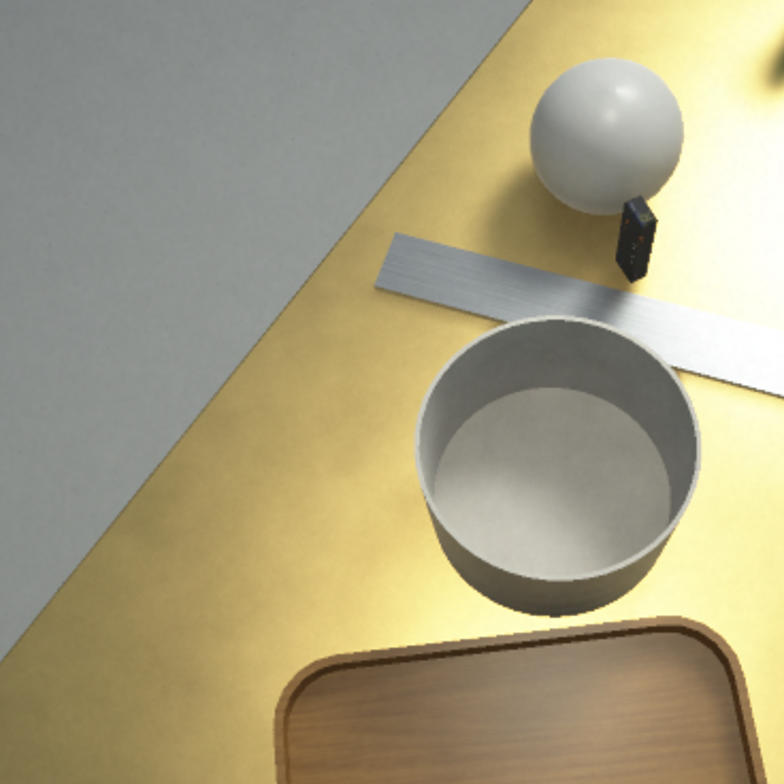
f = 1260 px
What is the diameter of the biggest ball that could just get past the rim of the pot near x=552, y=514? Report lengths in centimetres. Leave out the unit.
10.8
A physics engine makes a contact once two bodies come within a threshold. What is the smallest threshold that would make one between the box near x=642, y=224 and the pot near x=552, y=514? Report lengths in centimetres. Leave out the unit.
6.0
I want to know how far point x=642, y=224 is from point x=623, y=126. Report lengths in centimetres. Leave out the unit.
4.4
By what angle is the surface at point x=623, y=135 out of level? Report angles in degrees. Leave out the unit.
35
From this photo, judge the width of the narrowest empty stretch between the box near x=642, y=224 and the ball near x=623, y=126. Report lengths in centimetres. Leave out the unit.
0.8
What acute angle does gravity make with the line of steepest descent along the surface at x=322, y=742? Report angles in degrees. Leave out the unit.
90
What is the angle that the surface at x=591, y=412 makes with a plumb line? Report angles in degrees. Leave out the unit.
90
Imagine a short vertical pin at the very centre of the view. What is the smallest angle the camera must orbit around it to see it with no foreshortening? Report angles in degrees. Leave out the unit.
65
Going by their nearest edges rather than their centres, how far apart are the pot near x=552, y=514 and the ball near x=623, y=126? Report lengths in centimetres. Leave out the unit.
7.8
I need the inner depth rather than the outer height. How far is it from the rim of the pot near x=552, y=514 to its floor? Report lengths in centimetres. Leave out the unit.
6.0
